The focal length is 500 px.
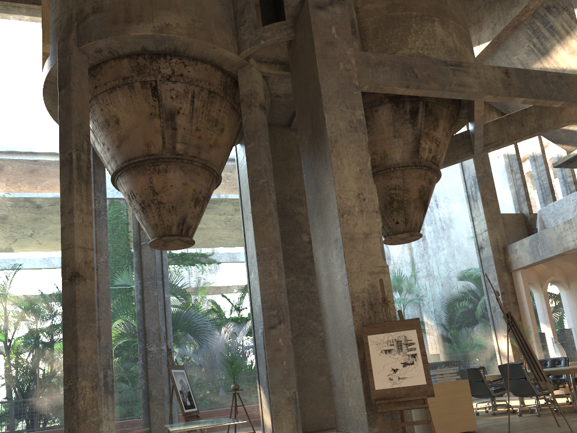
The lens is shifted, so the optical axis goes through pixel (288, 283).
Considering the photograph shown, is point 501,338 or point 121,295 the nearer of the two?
point 501,338

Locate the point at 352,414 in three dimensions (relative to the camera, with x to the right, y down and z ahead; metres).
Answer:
(0.83, 1.70, 6.46)

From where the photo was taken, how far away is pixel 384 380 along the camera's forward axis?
5698mm

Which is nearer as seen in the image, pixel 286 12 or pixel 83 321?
pixel 83 321

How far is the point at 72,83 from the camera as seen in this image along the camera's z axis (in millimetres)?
7395

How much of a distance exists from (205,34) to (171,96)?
1116 millimetres

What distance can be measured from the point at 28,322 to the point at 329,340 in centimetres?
3452

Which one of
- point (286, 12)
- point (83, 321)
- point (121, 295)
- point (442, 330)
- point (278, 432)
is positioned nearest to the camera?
point (83, 321)

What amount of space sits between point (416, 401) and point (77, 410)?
428 centimetres

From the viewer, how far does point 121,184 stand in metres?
8.70

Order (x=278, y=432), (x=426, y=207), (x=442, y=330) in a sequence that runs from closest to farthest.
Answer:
(x=278, y=432) → (x=426, y=207) → (x=442, y=330)

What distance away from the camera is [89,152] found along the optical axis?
24.4 feet

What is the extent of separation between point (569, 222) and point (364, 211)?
7.50m

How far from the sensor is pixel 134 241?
38.2m

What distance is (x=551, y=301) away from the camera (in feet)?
179

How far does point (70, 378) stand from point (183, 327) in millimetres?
34934

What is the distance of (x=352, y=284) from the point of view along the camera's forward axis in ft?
21.0

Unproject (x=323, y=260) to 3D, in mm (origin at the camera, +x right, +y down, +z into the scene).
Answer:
(510, -337, 7173)

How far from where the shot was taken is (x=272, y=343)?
24.7 feet

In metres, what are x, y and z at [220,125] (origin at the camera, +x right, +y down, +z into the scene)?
(-1.20, -2.80, 8.78)

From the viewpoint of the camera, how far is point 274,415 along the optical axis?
7.34 m

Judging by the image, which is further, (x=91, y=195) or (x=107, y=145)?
(x=107, y=145)

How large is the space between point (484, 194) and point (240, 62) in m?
8.62
